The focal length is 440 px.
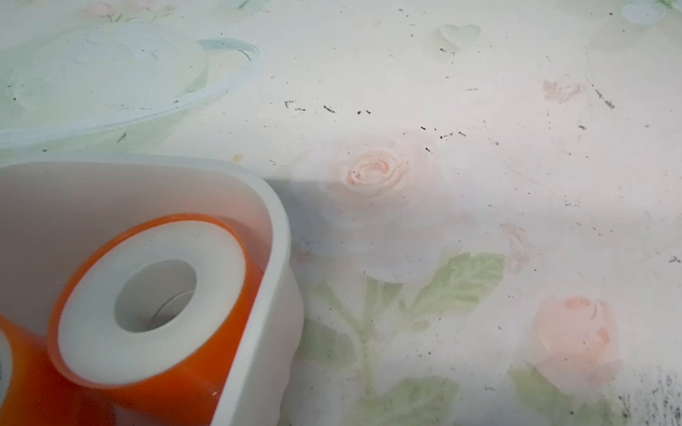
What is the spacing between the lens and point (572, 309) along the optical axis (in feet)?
0.651

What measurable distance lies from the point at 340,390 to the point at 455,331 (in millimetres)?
60

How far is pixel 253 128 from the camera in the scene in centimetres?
33.0

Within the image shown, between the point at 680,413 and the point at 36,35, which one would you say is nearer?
the point at 680,413

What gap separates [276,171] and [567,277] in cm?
18.9

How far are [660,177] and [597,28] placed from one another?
0.529 ft

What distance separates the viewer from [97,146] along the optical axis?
34.8 centimetres

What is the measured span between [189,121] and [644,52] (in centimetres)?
34.8

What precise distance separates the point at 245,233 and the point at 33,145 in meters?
0.221

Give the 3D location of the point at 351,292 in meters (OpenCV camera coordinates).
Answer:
(0.007, 0.039, 0.233)

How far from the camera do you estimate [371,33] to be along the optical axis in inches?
14.90

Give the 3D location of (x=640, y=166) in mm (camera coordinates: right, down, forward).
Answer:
(189, -28, 242)

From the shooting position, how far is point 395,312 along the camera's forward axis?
0.220 m

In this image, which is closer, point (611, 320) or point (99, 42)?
point (611, 320)

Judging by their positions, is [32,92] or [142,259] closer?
[142,259]

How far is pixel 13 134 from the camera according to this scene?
37.1cm

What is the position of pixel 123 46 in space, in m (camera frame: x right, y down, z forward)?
(-0.169, -0.126, 0.423)

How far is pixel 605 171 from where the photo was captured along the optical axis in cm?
24.5

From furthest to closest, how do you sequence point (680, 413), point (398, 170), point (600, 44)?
point (600, 44) > point (398, 170) > point (680, 413)

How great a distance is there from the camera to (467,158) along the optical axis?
0.898ft

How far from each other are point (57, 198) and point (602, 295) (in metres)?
0.268

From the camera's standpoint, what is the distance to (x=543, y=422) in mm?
172

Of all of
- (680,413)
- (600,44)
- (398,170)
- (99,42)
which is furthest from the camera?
(99,42)
